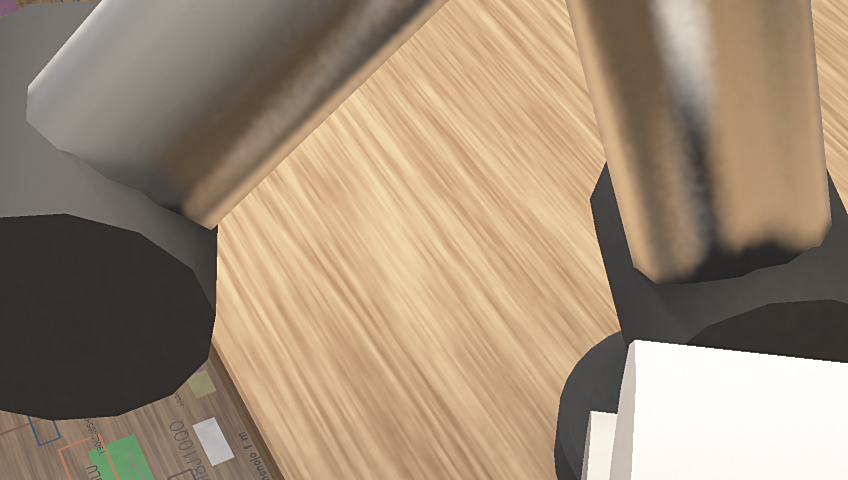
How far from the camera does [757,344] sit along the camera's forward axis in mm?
476

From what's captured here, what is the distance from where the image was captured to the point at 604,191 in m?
0.551

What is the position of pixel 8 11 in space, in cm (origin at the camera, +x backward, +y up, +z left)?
(-222.2, 37.9, 68.9)

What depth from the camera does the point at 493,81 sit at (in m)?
0.823

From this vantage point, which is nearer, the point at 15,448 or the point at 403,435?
the point at 403,435

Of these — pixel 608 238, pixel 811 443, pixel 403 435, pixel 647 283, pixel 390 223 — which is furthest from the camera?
pixel 390 223

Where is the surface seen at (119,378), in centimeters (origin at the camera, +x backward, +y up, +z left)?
(-44.6, -4.6, 10.1)

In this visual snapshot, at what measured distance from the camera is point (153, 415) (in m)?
1.632

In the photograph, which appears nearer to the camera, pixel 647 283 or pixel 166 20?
pixel 166 20

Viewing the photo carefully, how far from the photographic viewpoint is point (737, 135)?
1.397 feet

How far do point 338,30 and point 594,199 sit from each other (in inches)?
8.29

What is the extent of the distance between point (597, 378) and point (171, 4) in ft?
0.999

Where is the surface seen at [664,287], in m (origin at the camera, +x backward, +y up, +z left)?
(-0.492, -0.017, -0.088)

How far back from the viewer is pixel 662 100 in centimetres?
41.7

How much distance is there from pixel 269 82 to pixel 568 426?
0.267 m

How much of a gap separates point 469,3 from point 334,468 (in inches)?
14.75

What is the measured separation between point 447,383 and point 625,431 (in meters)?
0.462

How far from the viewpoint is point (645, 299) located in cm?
49.8

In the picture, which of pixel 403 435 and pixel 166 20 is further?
pixel 403 435

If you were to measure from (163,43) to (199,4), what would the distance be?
0.017 metres

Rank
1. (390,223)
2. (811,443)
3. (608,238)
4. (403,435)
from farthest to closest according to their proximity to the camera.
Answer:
(390,223), (403,435), (608,238), (811,443)

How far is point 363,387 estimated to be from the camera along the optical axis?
2.149 feet

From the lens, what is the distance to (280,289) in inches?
27.60
